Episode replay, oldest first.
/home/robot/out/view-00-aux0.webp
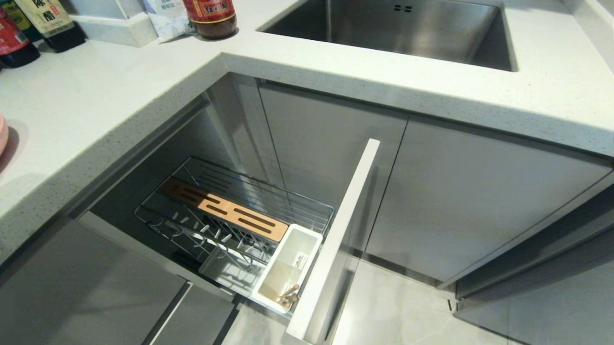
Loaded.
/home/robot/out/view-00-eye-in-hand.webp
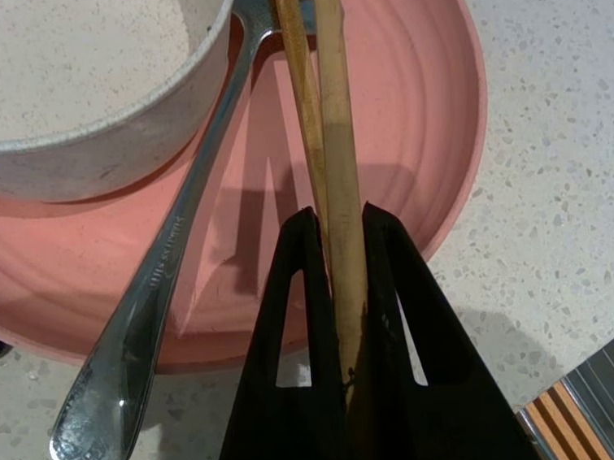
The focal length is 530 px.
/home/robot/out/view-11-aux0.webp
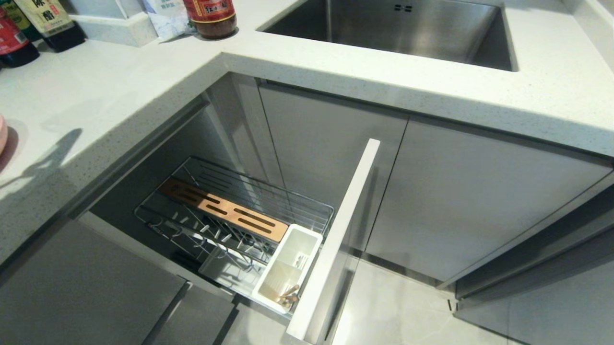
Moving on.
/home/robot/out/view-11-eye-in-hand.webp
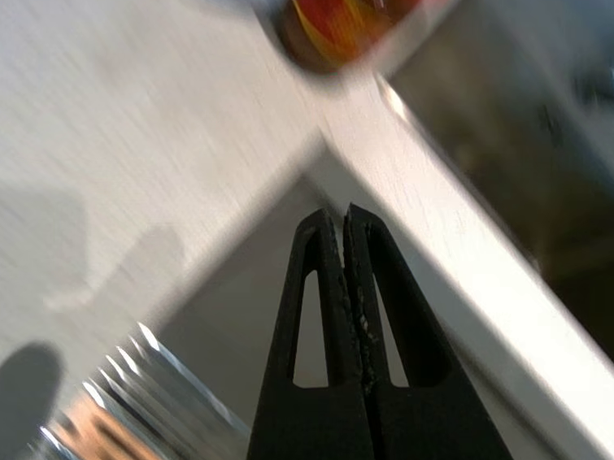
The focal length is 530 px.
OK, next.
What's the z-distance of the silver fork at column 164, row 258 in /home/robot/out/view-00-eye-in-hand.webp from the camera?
160 mm
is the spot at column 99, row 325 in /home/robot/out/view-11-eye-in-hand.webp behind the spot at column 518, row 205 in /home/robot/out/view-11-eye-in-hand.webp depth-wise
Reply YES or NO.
NO
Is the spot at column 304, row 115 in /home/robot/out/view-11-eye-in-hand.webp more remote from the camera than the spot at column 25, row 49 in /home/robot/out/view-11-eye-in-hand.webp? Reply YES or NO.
YES
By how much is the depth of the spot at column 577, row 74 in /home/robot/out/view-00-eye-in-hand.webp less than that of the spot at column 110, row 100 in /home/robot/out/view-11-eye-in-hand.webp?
99 mm
